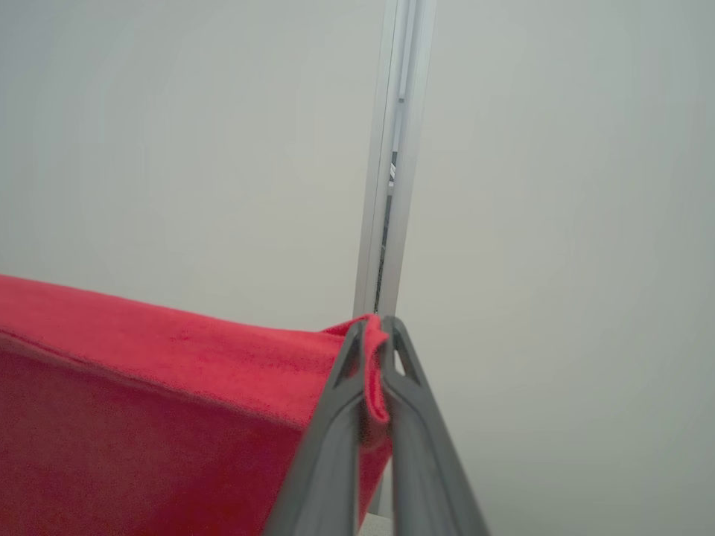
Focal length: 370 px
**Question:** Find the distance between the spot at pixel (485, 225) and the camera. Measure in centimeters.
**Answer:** 59.0

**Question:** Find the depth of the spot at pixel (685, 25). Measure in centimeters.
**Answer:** 47.7

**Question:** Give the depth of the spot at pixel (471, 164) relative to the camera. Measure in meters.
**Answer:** 0.582

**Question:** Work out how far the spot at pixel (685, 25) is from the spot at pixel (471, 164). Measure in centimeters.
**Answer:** 34.7

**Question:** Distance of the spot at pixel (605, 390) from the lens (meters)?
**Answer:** 0.576

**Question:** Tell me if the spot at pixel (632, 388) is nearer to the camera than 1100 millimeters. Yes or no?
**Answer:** yes

